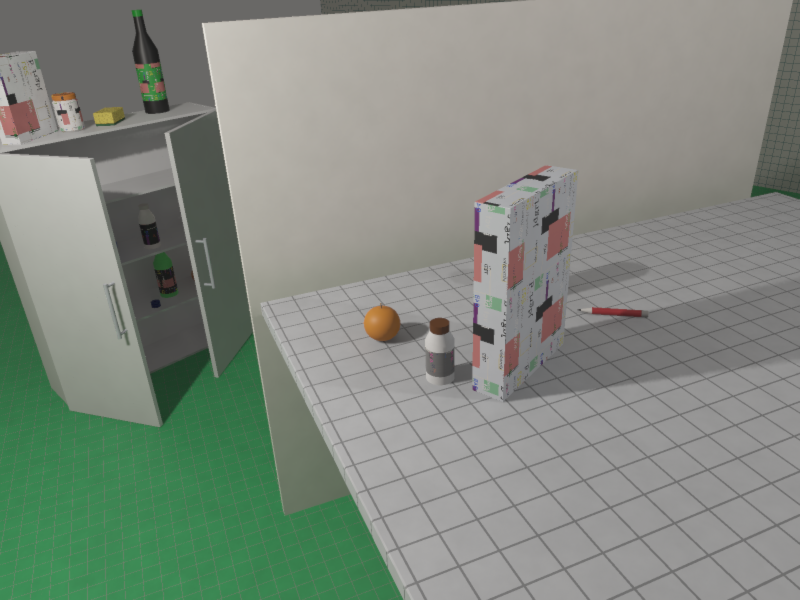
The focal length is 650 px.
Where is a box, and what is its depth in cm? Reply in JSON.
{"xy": [521, 277], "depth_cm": 89.9}
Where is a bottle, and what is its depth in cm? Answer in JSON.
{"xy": [440, 353], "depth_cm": 97.7}
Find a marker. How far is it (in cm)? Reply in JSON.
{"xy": [616, 312], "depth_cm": 116.7}
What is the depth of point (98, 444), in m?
1.914
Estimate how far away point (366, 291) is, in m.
1.302
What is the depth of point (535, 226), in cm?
89.2
